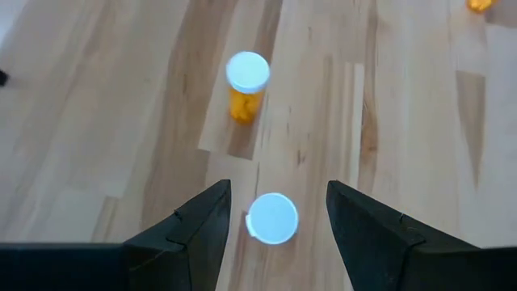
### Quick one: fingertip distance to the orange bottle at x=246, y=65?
90 millimeters

